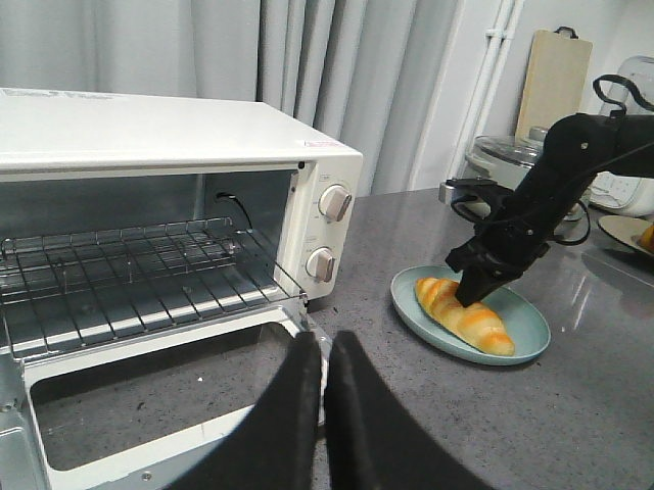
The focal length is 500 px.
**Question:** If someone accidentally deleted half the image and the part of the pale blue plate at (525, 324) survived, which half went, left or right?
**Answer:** left

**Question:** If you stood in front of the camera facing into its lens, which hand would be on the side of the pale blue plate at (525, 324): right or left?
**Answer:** left

